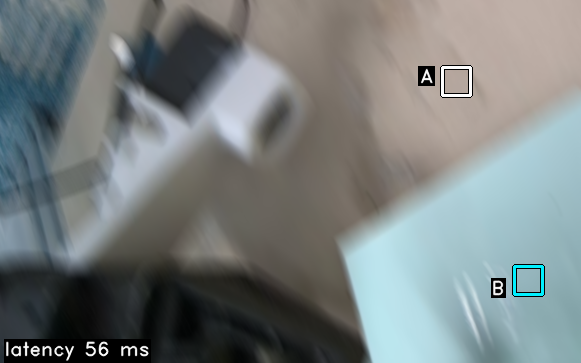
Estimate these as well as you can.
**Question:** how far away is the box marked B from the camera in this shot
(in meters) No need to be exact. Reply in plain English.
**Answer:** From where the picture was taken, the box marked B is about 0.10 m away.

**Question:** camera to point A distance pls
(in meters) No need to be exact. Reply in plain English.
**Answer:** The z-distance from the camera to point A is 0.17 m.

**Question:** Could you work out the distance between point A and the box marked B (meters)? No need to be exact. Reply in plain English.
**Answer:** The segment joining point A and the box marked B has a length of 0.08 m.

